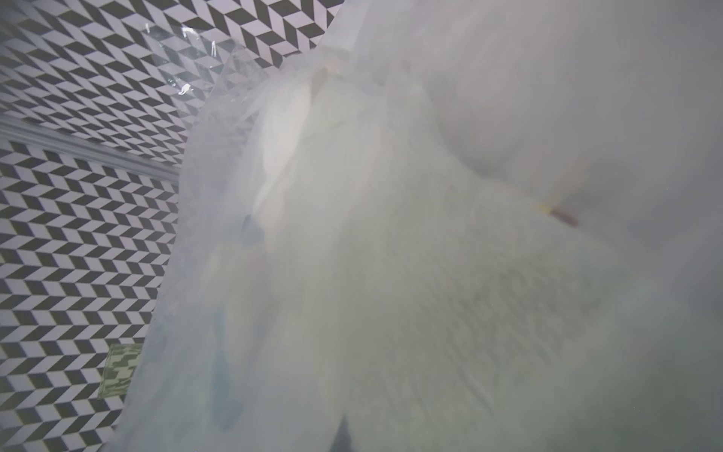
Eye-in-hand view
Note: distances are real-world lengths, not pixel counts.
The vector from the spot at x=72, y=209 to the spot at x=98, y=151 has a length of 11.9 cm.
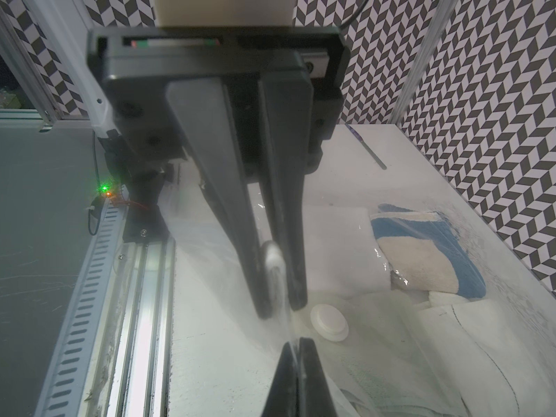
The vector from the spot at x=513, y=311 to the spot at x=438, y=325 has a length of 20.6 cm.
